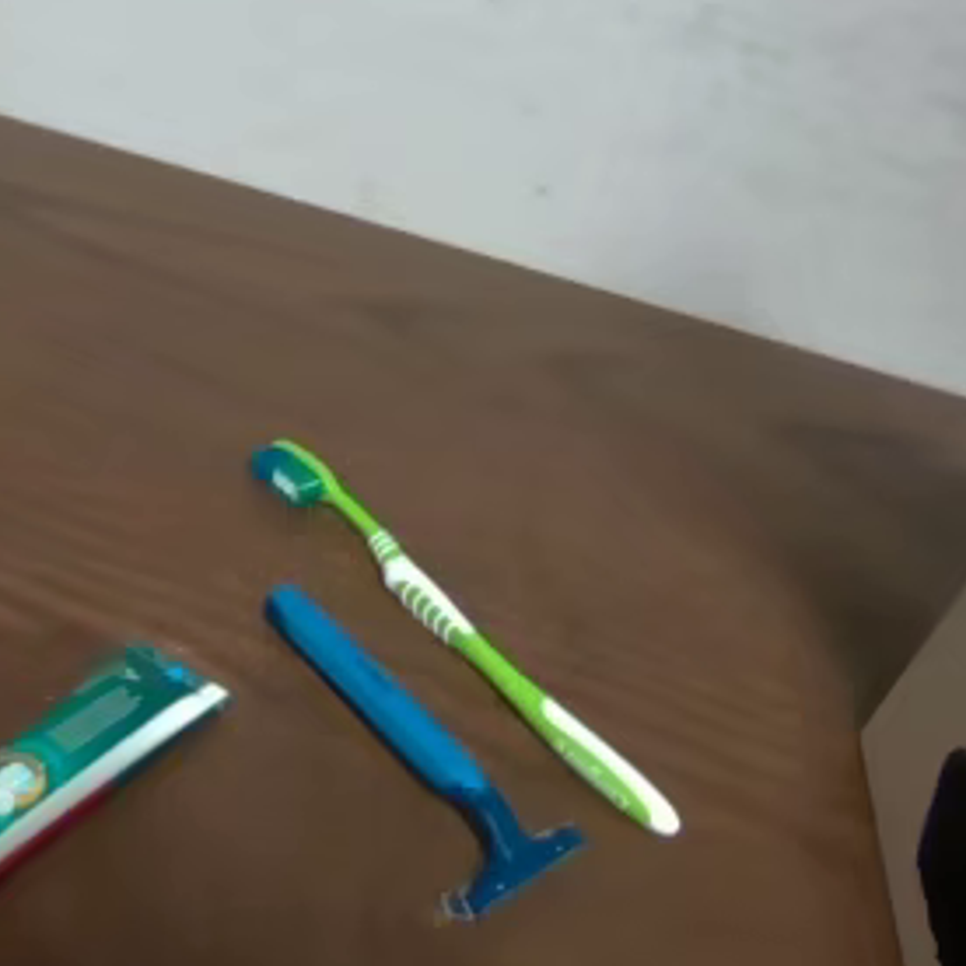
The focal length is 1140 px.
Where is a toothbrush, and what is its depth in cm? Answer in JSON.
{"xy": [285, 463], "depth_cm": 40.0}
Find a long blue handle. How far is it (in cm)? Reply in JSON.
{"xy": [323, 642], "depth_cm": 33.0}
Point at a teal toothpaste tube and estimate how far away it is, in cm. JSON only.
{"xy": [145, 701], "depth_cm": 29.6}
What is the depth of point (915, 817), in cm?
31.9
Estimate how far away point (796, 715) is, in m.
0.371
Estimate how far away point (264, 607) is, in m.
0.353
